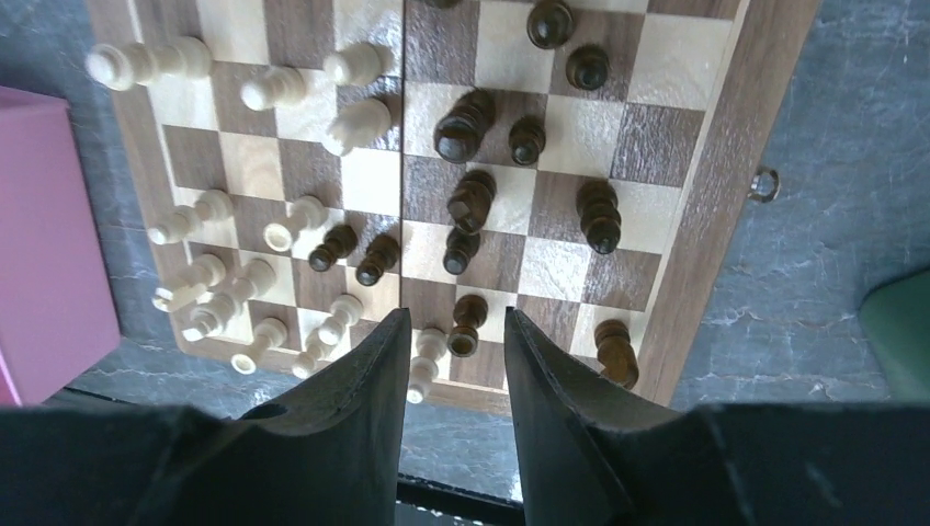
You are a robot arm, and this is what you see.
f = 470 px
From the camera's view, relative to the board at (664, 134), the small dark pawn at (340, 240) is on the left.
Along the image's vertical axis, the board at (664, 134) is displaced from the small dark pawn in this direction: up.
